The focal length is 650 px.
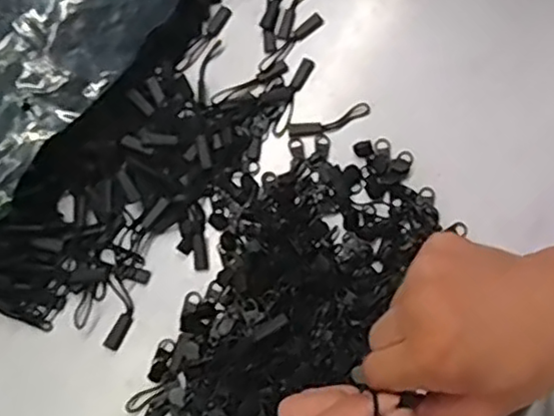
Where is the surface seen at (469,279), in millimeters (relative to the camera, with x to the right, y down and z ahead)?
(88, 32, 288)

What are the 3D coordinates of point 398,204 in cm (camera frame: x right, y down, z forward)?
(8.4, -0.2, 43.8)

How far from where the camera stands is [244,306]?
431 mm

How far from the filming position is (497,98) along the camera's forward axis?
0.454 metres

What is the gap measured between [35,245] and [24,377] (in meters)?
0.108

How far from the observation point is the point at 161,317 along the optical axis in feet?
1.466

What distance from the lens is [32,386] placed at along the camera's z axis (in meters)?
0.490

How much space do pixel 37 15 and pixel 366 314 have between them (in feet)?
0.904

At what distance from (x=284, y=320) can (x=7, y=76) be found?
0.740ft

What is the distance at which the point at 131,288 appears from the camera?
0.453 meters

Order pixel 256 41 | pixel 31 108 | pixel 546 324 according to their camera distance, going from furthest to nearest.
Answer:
pixel 256 41, pixel 31 108, pixel 546 324

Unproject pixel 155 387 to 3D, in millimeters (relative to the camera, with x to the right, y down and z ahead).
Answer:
(-75, 115, 434)

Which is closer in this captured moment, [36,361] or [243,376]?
[243,376]

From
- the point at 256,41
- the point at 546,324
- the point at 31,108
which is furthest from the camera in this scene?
the point at 256,41

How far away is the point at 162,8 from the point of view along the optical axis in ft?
1.430

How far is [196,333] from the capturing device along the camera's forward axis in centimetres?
43.6

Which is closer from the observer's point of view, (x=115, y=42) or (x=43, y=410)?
(x=115, y=42)

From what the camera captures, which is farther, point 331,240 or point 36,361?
point 36,361

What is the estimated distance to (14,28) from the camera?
0.418 meters

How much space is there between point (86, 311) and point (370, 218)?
0.197 m

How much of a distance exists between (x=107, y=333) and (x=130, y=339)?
0.015 m

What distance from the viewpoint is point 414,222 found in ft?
1.416

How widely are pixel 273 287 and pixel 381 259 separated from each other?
7.3 cm
